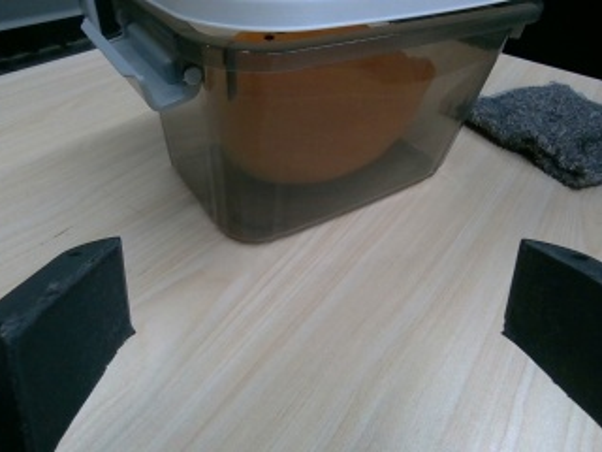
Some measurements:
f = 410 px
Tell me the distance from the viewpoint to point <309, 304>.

228 millimetres

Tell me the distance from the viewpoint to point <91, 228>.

254 millimetres

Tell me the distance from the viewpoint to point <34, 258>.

232 millimetres

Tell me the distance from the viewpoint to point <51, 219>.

257 millimetres

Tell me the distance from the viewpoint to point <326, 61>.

174 millimetres

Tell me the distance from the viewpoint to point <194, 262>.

241 millimetres

